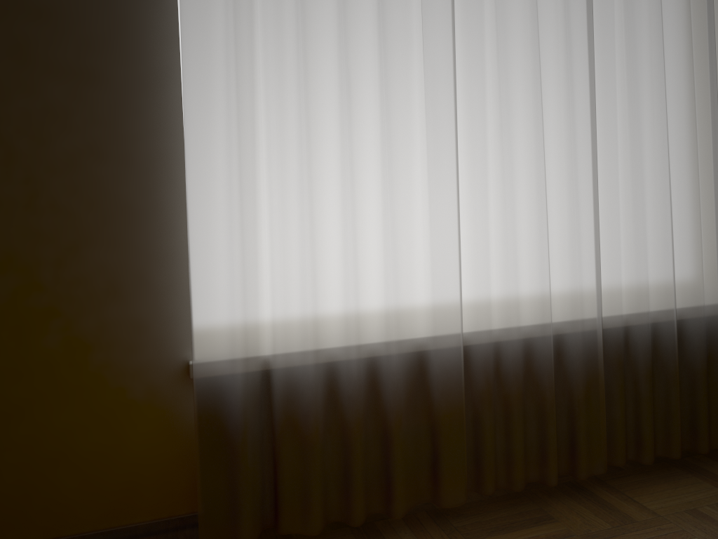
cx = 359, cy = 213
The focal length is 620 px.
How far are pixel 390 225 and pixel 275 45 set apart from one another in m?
0.53

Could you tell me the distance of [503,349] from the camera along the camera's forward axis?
173 cm

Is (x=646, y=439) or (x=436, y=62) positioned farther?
(x=646, y=439)

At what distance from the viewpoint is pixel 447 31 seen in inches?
65.2

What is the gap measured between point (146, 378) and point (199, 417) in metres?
0.17

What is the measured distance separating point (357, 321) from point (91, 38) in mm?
946

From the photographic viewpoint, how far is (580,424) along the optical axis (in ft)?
5.80

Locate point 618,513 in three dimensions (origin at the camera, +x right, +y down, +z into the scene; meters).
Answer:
(0.69, 0.80, 1.65)

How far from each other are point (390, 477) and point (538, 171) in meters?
0.91

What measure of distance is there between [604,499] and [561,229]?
76 centimetres

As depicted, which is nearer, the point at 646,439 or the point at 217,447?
the point at 217,447

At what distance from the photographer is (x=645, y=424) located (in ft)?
6.07

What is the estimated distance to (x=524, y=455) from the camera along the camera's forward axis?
1.73 m

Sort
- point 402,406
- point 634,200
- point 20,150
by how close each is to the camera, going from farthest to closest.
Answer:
point 634,200, point 402,406, point 20,150

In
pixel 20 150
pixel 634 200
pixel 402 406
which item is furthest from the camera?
pixel 634 200

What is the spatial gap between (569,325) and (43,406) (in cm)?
139

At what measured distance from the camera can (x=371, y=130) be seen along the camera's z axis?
163cm

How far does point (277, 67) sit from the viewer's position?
5.02 ft

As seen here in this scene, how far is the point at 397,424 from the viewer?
1.59m

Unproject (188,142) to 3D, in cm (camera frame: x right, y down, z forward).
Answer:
(-41, -17, 148)

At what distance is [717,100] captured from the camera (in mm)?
1932

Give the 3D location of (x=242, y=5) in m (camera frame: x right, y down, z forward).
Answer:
(-0.29, -0.51, 1.51)

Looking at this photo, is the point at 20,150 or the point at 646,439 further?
the point at 646,439
